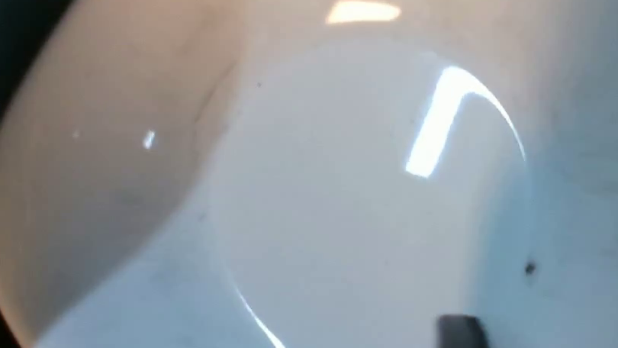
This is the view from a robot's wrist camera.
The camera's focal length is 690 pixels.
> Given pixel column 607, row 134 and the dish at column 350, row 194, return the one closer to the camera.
pixel column 607, row 134
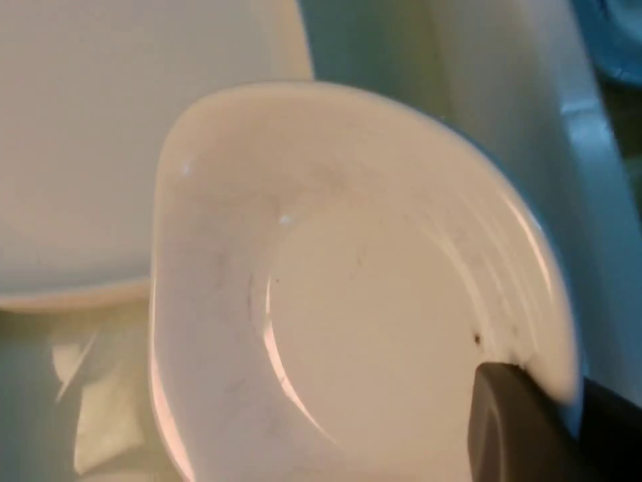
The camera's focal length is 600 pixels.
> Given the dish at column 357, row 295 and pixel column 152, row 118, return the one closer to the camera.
dish at column 357, row 295
